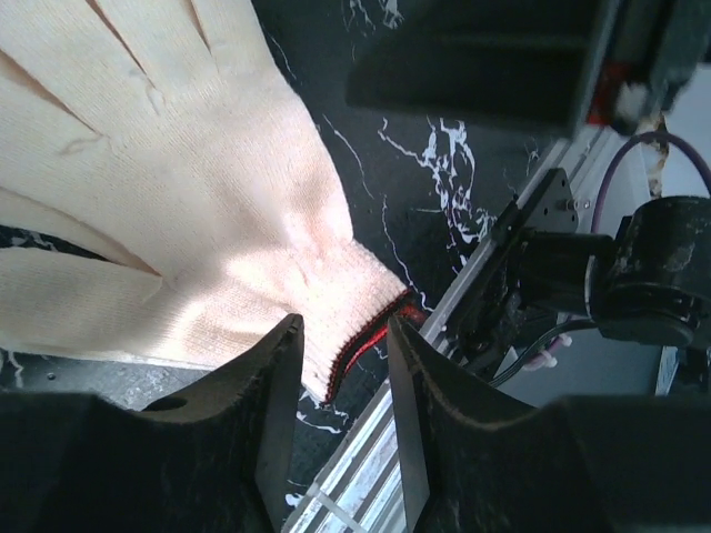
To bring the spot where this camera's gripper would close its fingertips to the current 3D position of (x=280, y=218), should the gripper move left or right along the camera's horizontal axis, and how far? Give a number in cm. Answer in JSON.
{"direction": "left", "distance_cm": 2.8}

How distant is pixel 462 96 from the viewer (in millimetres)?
137

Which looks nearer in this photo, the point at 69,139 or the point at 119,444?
the point at 119,444

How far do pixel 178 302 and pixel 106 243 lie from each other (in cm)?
3.3

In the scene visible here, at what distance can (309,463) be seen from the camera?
23.9cm

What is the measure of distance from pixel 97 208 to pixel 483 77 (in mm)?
134

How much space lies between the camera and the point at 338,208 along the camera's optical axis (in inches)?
8.07

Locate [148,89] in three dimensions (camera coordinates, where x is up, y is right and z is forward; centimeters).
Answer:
(6.4, -7.0, 15.3)

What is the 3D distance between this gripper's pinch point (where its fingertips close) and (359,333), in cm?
6.8

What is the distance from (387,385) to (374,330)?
6.9cm

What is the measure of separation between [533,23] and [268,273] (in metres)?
0.131

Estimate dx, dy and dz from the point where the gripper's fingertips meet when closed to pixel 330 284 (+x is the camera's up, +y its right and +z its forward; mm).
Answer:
(12, -7, 59)

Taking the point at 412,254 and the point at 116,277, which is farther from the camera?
the point at 412,254

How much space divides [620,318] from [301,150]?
220 mm

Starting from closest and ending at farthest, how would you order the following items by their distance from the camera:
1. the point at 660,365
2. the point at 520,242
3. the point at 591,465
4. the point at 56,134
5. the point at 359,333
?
the point at 591,465 < the point at 56,134 < the point at 359,333 < the point at 520,242 < the point at 660,365

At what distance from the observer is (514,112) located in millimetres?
128

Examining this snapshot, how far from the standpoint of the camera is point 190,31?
6.40 inches

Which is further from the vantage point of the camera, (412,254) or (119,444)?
(412,254)

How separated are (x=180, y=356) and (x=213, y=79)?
0.110 metres

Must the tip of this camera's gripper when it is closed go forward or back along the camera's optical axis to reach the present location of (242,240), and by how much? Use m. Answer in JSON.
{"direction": "forward", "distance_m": 0.032}

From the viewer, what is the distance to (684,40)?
111 mm

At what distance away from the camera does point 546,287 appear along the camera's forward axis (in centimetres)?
32.0

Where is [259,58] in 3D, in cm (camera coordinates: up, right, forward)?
(8.8, -3.6, 17.9)

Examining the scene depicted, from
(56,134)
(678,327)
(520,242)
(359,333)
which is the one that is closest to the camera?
(56,134)

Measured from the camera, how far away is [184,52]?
0.161 metres

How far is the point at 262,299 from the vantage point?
0.189 m

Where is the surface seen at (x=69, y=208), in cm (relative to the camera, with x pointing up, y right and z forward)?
(2.1, -9.3, 14.4)
